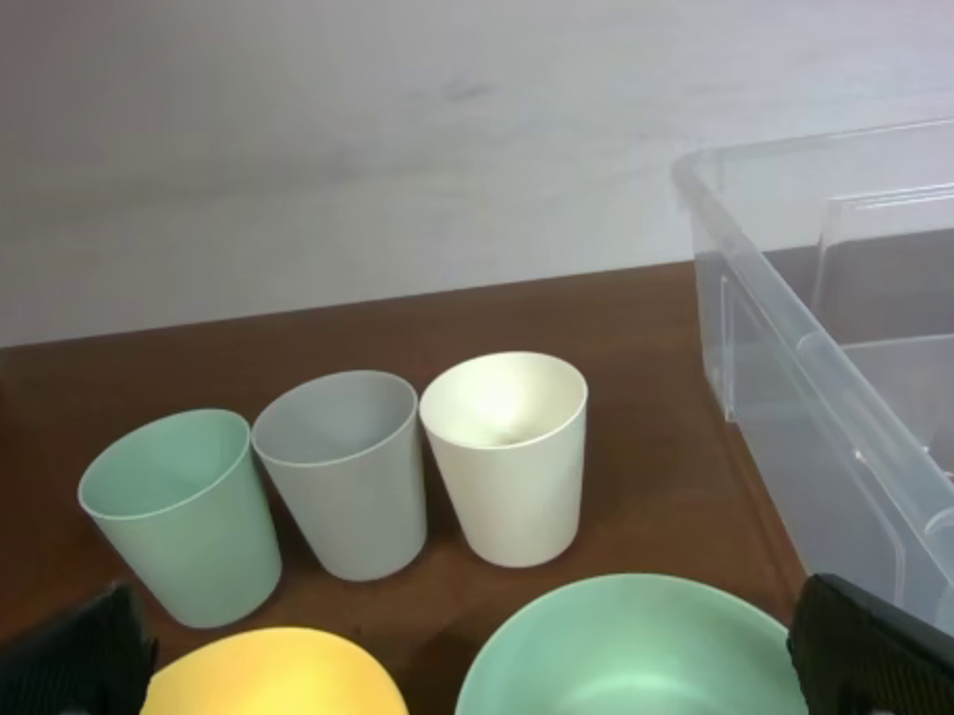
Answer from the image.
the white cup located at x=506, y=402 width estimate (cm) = 6.4
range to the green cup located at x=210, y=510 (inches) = 11.0
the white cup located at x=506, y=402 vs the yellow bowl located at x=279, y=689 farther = white cup
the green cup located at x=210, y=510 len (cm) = 9.9
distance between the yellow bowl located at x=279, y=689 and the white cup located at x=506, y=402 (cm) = 16.6
